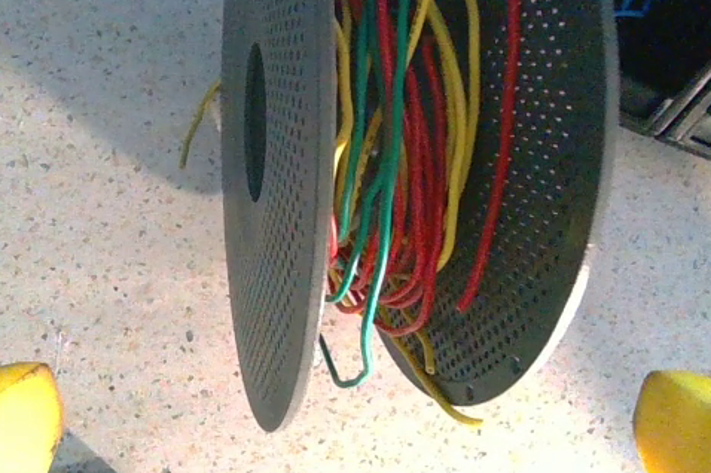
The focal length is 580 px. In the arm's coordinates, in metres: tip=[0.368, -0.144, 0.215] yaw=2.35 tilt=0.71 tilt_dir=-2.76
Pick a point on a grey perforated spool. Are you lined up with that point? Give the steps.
Grey perforated spool: pixel (293, 43)
Where the gripper would land, going straight down: (292, 369)
Offset right in the image ≈ -0.005 m
Offset up in the image ≈ 0.069 m
Image right, in the arm's axes = (cos(yaw), sin(yaw)) = (cos(2.35), sin(2.35)) = (-0.703, 0.711)
Image up, in the arm's axes = (-sin(yaw), cos(yaw)) = (-0.711, -0.703)
Move = offset right × image right + offset up × image up = -0.005 × (-0.703, 0.711) + 0.069 × (-0.711, -0.703) = (-0.046, -0.052) m
Goal = tip + move = (0.368, -0.144) + (-0.046, -0.052) = (0.322, -0.196) m
Length of the move = √((-0.046)² + (-0.052)²) = 0.069 m
Lined up (within 0.02 m)? 0.069 ≥ 0.02, so no
